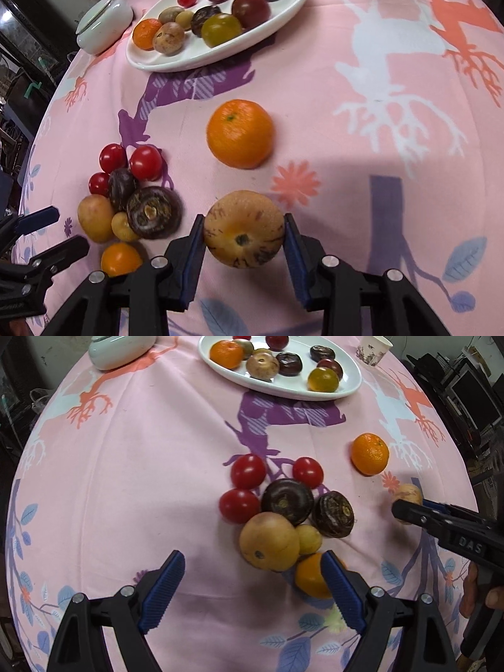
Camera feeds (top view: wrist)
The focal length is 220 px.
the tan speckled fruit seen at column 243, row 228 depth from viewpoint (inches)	3.9
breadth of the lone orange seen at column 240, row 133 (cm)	4.6
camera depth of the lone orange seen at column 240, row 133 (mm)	134
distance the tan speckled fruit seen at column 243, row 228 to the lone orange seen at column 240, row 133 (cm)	5.9
